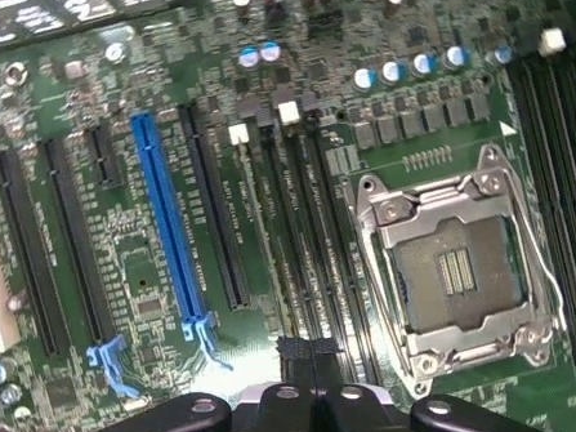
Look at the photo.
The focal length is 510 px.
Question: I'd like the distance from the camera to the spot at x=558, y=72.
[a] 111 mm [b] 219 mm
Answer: [b]

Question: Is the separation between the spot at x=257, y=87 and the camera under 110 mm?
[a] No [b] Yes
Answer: [a]

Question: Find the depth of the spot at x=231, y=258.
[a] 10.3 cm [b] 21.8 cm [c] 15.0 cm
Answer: [b]

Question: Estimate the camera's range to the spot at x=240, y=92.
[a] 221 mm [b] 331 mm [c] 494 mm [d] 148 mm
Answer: [a]

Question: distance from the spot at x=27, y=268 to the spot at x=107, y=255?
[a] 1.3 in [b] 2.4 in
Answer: [a]

